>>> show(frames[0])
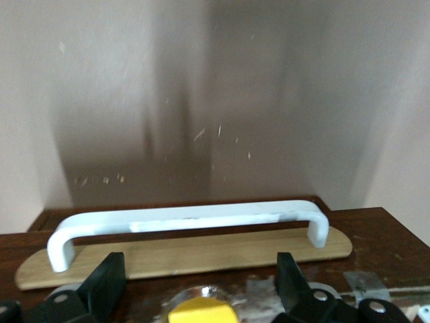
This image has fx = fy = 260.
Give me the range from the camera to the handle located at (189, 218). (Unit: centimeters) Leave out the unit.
14.6
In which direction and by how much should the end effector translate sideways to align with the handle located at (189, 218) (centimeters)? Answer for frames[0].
left 0.5
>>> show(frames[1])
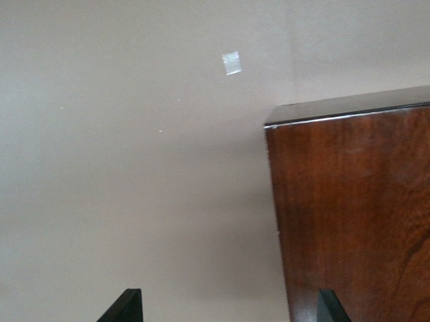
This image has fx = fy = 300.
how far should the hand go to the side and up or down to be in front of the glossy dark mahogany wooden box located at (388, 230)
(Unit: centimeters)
right 14.9, up 0.9
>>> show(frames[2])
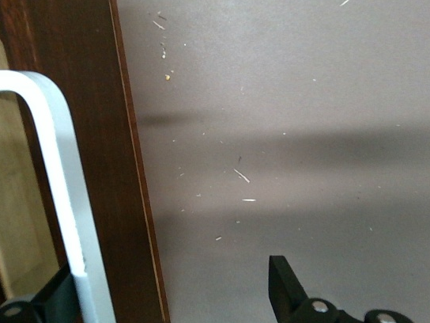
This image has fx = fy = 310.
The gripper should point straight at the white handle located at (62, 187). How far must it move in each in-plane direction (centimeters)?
left 4.3, up 5.2
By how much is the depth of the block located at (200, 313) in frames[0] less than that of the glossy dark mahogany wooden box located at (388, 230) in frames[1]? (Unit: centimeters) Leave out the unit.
16.8
